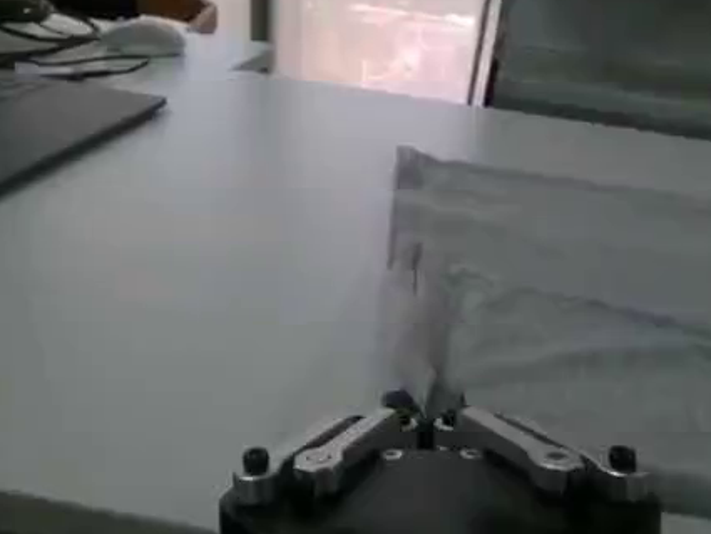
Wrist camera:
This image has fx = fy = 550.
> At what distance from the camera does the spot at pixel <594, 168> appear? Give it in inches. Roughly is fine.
The depth is 20 in.
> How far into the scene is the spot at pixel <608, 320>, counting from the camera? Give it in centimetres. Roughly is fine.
Estimated at 27 cm.
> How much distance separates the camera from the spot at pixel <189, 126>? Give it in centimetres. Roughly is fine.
Roughly 50 cm.
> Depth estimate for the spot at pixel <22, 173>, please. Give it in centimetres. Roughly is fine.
Estimated at 36 cm.
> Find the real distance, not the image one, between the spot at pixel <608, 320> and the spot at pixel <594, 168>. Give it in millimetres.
I get 282 mm.
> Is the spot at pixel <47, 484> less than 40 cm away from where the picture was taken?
yes
